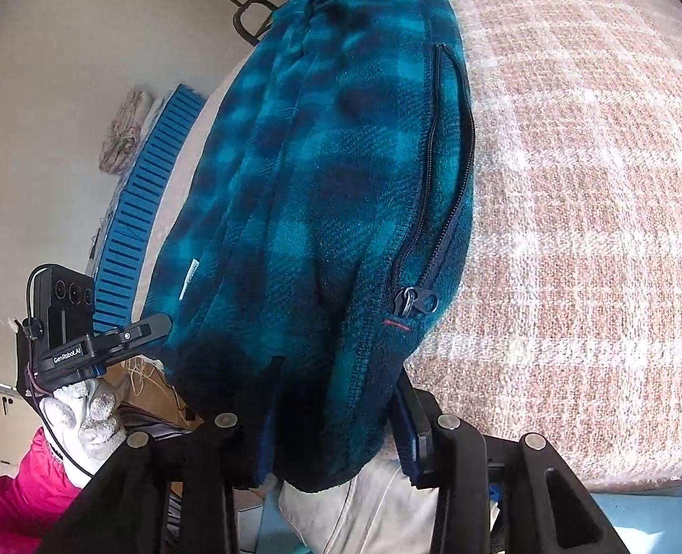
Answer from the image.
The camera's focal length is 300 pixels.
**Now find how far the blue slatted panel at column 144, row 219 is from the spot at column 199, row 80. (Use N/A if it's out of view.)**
41.1 inches

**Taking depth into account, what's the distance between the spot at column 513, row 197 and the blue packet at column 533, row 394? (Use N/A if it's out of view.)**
N/A

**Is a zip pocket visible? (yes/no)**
yes

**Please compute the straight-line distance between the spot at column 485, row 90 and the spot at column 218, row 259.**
7.2 inches

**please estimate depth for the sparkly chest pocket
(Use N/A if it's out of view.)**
N/A

